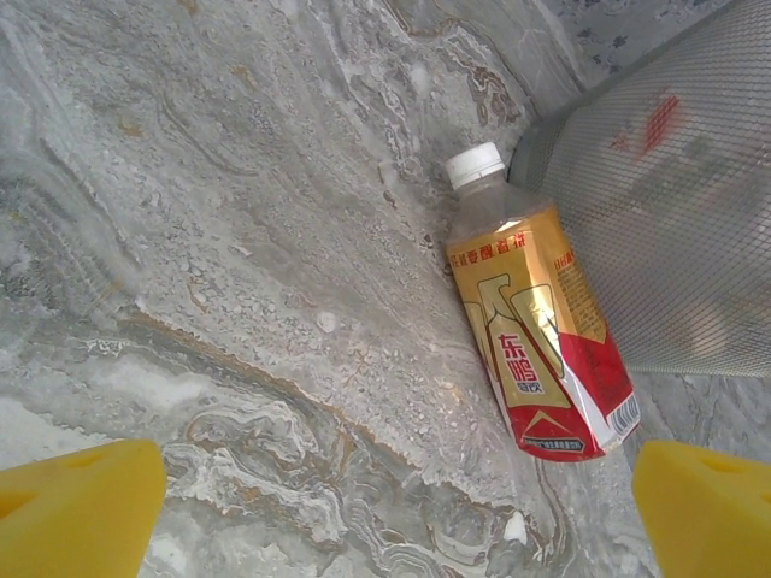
Relative to the bottle, the gripper is on the left.
Compared with the white cap seen at (480,161), the jaws are further to the left in the image.
The vertical direction in the picture that takes the white cap seen at (480,161) to the bottle is down.
